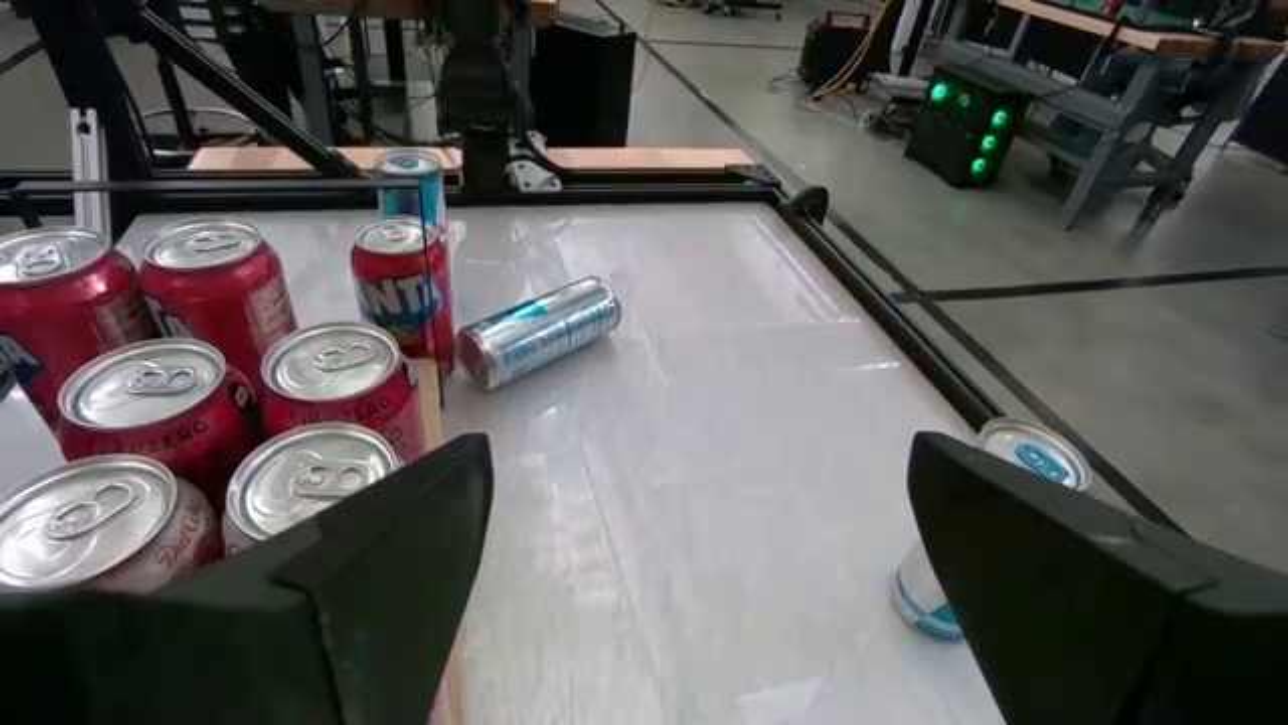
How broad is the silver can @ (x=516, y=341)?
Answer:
4.9 centimetres
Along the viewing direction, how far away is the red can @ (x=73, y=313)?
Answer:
30.7 centimetres
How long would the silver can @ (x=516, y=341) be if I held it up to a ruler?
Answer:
14.0 centimetres
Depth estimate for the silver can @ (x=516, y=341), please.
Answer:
49.6 centimetres
